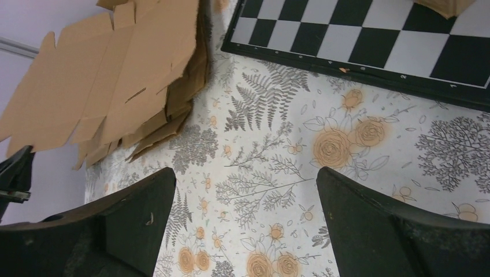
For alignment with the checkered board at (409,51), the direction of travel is right.
